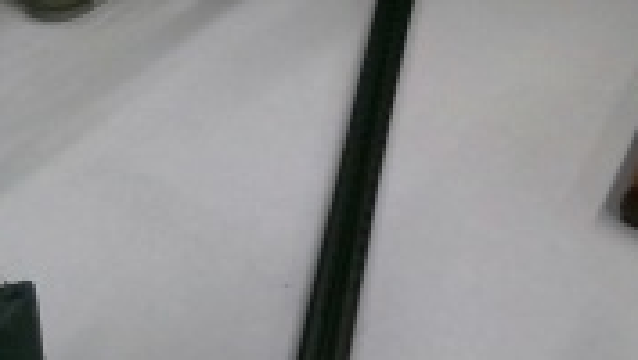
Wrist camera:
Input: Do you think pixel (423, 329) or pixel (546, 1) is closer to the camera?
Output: Pixel (423, 329) sits closer.
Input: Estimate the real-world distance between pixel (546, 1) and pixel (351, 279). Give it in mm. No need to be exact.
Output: Roughly 134 mm in a straight line.
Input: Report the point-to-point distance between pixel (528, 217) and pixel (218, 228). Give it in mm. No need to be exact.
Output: About 73 mm.
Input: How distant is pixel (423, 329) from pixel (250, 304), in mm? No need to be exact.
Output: That's roughly 36 mm.
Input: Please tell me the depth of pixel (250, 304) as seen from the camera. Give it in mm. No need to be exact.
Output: Roughly 162 mm from the viewpoint.
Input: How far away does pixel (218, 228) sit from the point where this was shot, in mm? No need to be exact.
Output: It's 176 mm away.
